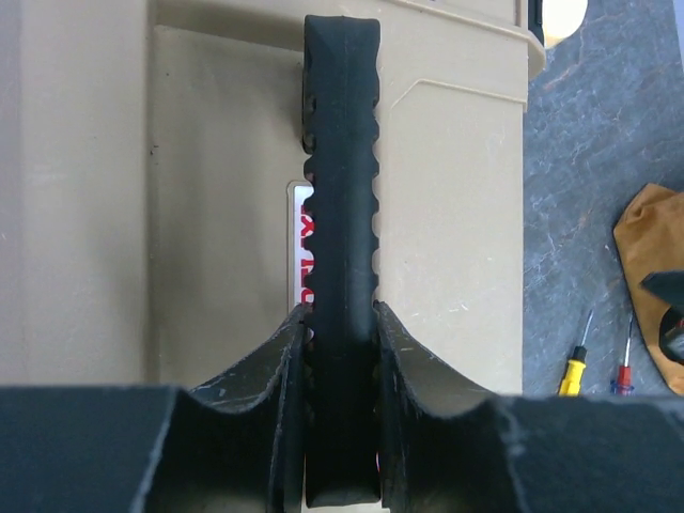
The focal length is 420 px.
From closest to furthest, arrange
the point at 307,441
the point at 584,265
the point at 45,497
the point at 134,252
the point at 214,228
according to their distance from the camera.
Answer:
1. the point at 45,497
2. the point at 307,441
3. the point at 134,252
4. the point at 214,228
5. the point at 584,265

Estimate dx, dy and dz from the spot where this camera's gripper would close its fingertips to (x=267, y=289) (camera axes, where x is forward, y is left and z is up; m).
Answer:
(0.008, 0.028, 0.008)

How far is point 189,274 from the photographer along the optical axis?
145 millimetres

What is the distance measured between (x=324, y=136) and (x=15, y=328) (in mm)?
100

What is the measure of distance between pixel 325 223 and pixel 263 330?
0.068 meters

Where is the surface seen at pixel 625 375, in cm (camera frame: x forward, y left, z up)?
(53.9, -36.1, -15.4)

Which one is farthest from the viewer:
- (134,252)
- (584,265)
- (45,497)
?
(584,265)

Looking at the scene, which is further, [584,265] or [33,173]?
[584,265]

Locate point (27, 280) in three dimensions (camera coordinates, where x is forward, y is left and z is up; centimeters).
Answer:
(11.5, 8.9, -0.6)

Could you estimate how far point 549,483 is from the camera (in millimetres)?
29

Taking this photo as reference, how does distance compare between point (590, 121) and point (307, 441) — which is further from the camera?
point (590, 121)

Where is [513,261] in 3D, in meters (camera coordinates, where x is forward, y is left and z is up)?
(0.188, -0.074, -0.002)

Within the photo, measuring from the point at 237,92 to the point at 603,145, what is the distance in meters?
0.538

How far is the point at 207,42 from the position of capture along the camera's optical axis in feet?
0.480

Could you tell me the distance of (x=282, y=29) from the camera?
0.491 feet

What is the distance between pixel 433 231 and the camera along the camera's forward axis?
17.0 cm

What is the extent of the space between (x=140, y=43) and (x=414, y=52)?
9.9 centimetres

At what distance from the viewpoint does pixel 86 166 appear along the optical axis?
12.0 cm

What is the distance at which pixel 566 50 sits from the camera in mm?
507

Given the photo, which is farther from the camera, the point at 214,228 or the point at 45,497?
the point at 214,228

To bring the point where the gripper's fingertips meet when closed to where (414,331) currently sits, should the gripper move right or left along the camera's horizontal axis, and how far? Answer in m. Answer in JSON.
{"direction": "right", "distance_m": 0.028}

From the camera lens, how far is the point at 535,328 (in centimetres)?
48.9

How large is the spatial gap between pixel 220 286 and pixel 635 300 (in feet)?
1.928

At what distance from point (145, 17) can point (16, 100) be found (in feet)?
0.145

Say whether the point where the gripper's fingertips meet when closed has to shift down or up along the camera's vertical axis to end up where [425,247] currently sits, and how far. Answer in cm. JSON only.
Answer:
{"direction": "up", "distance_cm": 2.4}

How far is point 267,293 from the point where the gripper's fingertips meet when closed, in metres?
0.030

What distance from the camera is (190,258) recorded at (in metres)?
0.145
